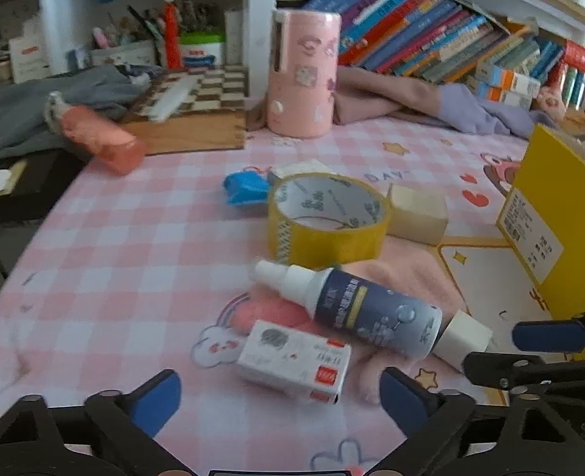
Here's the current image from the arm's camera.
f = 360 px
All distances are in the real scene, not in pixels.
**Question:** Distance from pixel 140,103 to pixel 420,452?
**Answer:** Approx. 0.458 m

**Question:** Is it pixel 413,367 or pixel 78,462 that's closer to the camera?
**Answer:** Pixel 78,462

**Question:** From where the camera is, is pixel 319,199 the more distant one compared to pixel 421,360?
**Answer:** Yes

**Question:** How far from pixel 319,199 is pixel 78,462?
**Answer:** Approx. 0.263 m

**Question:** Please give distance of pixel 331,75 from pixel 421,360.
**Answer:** Approx. 0.334 m

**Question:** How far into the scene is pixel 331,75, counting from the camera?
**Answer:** Approx. 0.399 m

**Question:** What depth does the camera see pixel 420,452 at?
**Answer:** Approx. 0.063 m

